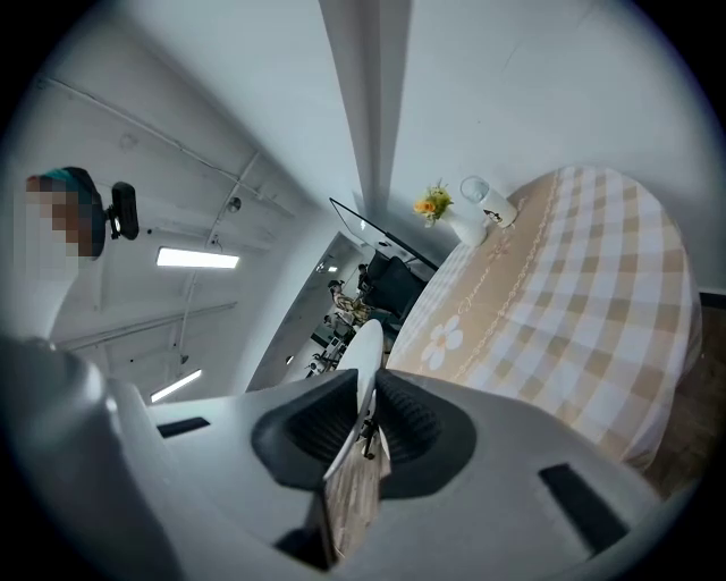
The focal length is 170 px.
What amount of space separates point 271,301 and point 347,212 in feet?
8.893

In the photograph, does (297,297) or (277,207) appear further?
(297,297)

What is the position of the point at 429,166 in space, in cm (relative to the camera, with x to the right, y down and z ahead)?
(32.8, -59.5, 73.2)

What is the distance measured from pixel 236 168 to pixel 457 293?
2.438 m

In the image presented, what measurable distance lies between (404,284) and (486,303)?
3.633 ft

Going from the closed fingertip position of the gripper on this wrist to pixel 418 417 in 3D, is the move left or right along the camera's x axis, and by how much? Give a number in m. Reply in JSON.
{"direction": "right", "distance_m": 0.031}

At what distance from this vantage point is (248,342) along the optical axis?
3.313 m

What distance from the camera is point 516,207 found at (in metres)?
0.446

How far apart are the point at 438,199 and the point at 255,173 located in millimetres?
2302

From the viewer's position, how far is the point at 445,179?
0.754m

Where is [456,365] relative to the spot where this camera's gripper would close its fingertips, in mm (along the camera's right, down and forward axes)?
(228, 143, 251)

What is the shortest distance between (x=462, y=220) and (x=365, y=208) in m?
1.149

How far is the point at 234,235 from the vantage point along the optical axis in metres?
2.230

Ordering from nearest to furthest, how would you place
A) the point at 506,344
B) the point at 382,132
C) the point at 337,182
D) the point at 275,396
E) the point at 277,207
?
the point at 275,396
the point at 506,344
the point at 382,132
the point at 337,182
the point at 277,207

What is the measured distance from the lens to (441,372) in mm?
391

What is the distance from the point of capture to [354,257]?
3960mm

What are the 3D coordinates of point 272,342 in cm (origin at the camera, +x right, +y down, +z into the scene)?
(-201.1, 127.5, 338.6)

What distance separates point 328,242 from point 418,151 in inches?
104.62

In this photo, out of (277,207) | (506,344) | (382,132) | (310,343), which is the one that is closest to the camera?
(506,344)

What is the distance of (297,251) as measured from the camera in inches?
125.47

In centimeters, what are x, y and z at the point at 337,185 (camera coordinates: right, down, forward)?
(-24.1, -88.3, 139.7)

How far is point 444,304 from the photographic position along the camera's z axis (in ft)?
2.055

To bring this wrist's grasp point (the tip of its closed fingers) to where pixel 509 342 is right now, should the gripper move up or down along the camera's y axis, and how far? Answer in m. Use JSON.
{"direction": "down", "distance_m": 0.056}

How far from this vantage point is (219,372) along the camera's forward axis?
3331 millimetres

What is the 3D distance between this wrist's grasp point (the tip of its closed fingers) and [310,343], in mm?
4465

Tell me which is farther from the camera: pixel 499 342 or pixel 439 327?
pixel 439 327
